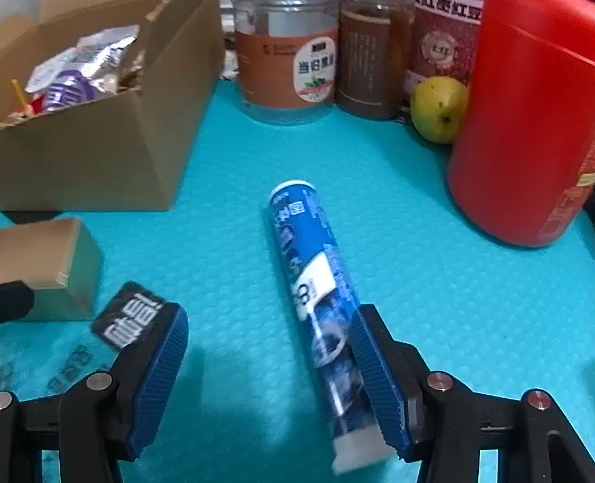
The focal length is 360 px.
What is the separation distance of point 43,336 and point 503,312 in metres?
0.26

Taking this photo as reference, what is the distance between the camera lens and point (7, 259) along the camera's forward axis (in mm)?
145

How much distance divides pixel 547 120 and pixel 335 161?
14.7 cm

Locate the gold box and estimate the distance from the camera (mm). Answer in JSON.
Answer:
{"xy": [68, 260], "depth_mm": 147}

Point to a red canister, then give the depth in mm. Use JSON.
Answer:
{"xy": [544, 110], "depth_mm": 132}

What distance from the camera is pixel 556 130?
134mm

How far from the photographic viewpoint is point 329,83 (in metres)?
0.26

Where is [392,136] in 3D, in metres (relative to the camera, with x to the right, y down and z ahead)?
(0.076, -0.081, 0.267)

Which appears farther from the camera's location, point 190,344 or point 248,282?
point 248,282

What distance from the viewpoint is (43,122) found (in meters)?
0.14

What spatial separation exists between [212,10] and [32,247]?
0.853 feet

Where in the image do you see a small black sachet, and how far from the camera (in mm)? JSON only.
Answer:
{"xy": [129, 321], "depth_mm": 170}

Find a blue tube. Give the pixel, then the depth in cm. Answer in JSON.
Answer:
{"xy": [312, 283], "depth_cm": 15.5}

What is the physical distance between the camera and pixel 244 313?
0.577ft

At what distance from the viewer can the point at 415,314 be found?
0.17 metres

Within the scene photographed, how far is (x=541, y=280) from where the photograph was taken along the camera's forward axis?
0.595 feet

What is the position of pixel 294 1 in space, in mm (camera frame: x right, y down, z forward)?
(1, -158, 199)

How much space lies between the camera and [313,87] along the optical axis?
25.1 centimetres

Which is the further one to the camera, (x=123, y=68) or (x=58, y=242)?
(x=123, y=68)

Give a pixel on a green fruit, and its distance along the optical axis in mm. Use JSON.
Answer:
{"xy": [439, 106], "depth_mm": 230}

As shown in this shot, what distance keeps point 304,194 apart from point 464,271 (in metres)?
0.10
